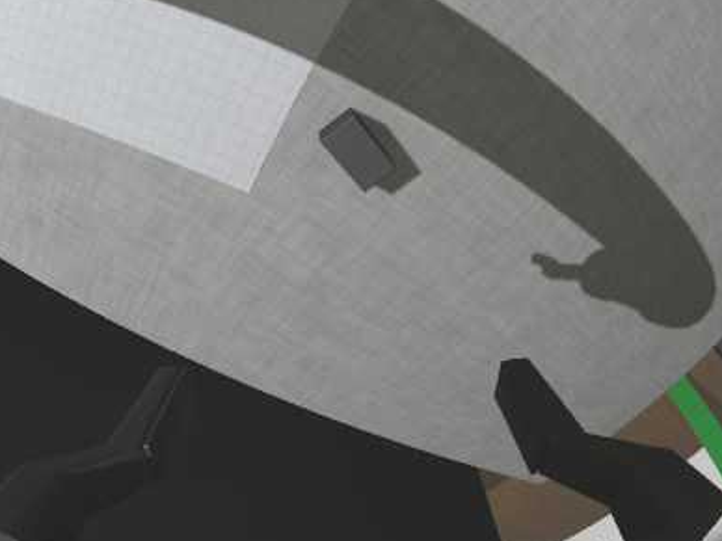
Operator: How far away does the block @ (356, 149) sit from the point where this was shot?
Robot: ~10.9 inches
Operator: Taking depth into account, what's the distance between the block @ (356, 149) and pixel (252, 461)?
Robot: ~17.0 inches
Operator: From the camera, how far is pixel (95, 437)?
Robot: ~14.9 inches
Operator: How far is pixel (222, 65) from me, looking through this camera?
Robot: ~10.2 inches
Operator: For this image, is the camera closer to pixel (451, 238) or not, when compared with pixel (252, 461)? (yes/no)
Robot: Yes
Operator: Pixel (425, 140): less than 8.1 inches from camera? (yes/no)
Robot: No
